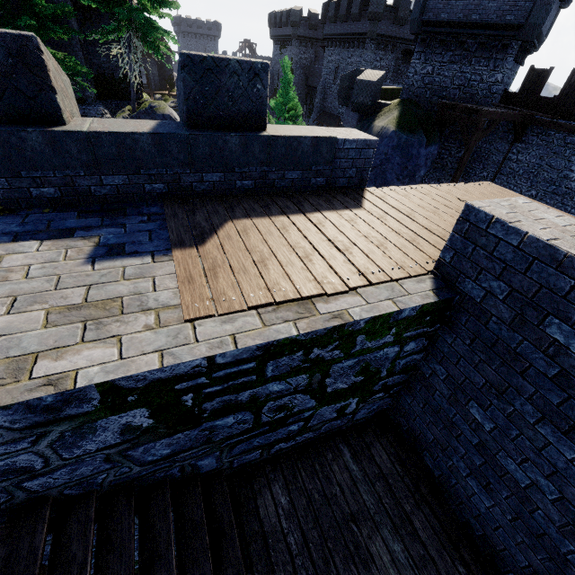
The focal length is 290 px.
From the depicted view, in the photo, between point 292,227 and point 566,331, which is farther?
point 292,227

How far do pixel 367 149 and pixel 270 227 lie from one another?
2971 mm

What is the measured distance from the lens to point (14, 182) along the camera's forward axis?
404cm

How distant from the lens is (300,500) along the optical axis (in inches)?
163

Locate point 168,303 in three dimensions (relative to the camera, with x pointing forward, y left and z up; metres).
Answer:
(2.98, 1.24, -0.16)

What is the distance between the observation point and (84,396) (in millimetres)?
2244

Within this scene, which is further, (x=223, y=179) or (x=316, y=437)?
(x=223, y=179)

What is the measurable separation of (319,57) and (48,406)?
6596 cm

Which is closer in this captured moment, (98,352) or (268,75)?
(98,352)

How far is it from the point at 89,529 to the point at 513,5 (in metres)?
22.0

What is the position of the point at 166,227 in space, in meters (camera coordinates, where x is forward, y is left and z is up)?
(4.21, 1.77, 0.88)

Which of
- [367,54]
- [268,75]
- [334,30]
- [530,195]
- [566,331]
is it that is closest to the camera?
[566,331]

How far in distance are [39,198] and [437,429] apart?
6819 mm

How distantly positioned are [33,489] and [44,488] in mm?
84

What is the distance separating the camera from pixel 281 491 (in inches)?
165

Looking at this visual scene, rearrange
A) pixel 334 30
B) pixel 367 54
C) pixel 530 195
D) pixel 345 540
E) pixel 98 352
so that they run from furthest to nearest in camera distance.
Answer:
pixel 334 30 → pixel 367 54 → pixel 530 195 → pixel 345 540 → pixel 98 352

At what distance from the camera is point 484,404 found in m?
3.51

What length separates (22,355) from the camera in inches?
93.5

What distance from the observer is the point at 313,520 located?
13.0ft

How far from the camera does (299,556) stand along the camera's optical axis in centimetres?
367

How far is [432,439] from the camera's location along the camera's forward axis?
4.41m

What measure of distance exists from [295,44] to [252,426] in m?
56.0

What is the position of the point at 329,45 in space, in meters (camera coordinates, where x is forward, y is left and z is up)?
(35.91, -5.22, 30.24)
